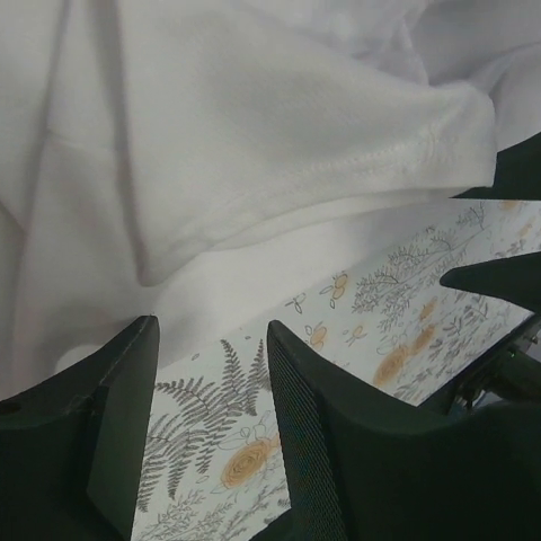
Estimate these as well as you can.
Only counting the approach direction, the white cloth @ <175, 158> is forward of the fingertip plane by 0.03 metres.
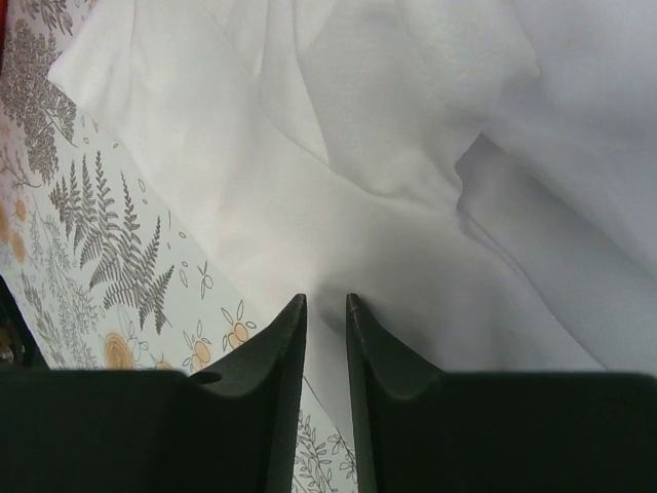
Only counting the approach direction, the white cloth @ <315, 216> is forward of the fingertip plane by 0.03 metres.
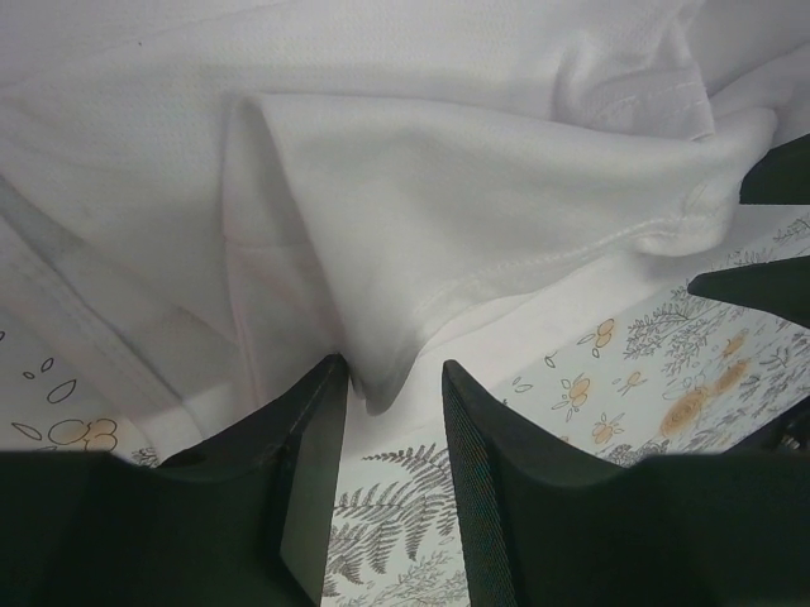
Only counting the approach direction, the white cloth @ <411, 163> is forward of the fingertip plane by 0.03 metres.
